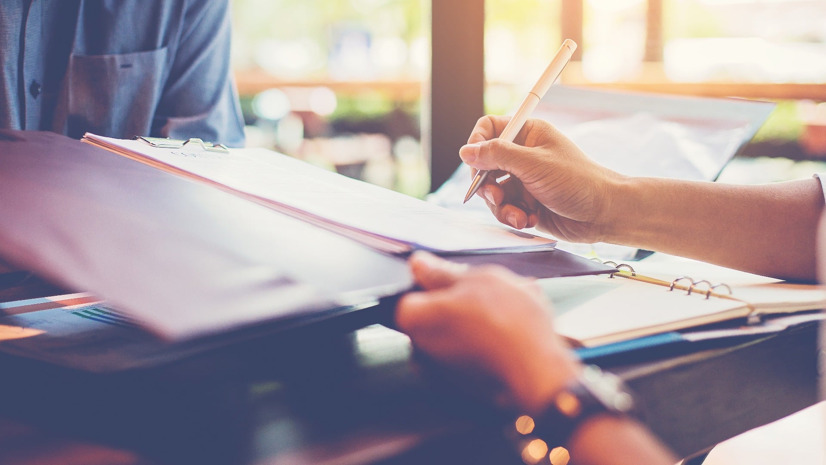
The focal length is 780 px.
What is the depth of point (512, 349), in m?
0.367
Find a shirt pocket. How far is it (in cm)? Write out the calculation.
Pixel: (113, 93)
Edge pixels: (63, 115), (165, 70)
Size in the image = sqrt((165 - 63)**2 + (115 - 70)**2) = 111 px
Physical size ~ 12.6 cm
Depth = focal length * physical size / size in the image = 780 * 12.6 / 111 = 88.5 cm
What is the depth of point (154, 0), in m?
0.934
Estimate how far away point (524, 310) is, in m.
0.378
